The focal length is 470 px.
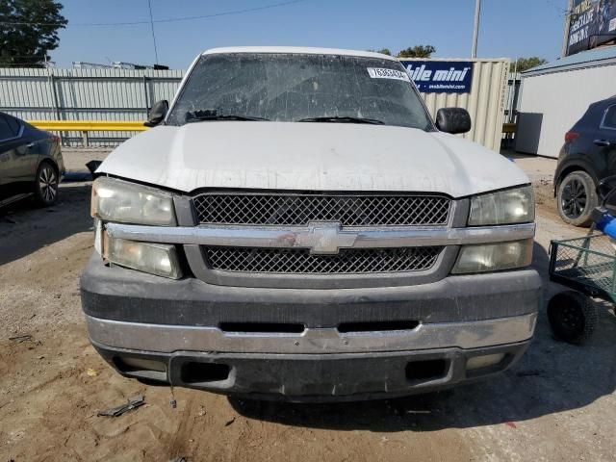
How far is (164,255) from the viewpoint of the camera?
2.00m

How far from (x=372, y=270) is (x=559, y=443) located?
144 centimetres

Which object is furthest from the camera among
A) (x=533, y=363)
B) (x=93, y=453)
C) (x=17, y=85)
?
(x=17, y=85)

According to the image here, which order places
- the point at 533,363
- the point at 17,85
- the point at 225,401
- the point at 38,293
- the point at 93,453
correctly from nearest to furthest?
the point at 93,453
the point at 225,401
the point at 533,363
the point at 38,293
the point at 17,85

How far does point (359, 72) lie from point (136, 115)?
1628cm

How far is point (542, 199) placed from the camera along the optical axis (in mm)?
8945

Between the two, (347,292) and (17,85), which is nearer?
(347,292)

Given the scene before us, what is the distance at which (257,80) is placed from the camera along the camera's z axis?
11.3 feet

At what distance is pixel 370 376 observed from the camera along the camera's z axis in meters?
2.05

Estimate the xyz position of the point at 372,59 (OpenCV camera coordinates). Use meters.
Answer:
(0.53, -1.39, 3.82)

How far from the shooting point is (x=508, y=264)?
2189mm

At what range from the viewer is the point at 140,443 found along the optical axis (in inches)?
94.3

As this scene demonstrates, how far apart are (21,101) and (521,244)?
20403 millimetres

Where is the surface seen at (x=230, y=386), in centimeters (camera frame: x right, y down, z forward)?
(-34, 68, 206)

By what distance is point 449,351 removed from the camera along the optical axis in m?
2.07

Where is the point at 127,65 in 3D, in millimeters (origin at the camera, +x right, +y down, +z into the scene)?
(-8035, -7349, 20938)

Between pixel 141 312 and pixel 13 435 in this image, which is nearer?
pixel 141 312

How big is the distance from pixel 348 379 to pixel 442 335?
1.48ft

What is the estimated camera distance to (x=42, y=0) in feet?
154

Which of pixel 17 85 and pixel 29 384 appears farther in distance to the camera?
pixel 17 85

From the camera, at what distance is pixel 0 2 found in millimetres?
44719

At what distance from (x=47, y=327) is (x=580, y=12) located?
84.6 feet

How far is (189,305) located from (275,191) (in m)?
0.60
